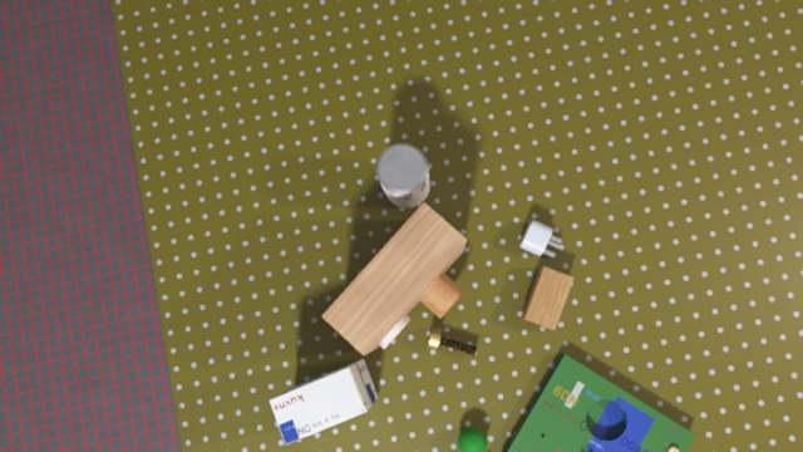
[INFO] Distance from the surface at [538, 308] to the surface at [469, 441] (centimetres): 20 centimetres
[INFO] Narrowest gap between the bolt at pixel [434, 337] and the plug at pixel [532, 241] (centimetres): 15 centimetres
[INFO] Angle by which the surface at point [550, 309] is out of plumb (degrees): 90°
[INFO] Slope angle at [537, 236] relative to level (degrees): 0°
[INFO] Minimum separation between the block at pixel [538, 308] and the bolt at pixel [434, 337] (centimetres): 7 centimetres
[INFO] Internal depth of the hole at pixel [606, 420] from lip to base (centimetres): 2 centimetres
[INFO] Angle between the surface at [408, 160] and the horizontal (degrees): 0°
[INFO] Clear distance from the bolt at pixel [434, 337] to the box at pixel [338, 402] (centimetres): 9 centimetres
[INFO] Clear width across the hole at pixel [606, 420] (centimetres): 5 centimetres
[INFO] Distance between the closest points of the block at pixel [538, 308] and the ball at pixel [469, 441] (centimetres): 16 centimetres
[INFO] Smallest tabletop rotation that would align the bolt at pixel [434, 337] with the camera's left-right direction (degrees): 17°
